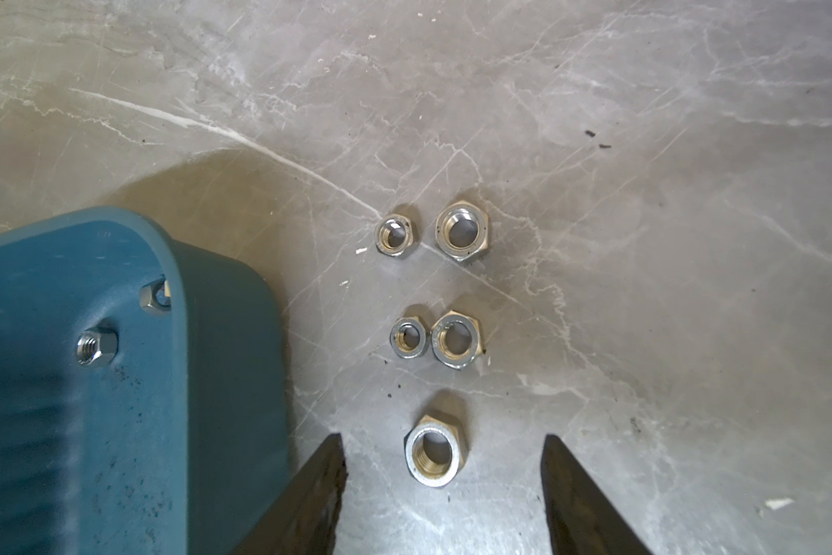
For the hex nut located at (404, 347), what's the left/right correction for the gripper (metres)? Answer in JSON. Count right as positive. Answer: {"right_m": -0.016}
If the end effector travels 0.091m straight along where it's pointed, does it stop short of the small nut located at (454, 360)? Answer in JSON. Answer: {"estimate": false}
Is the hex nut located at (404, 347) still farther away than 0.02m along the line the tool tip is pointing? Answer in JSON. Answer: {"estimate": true}
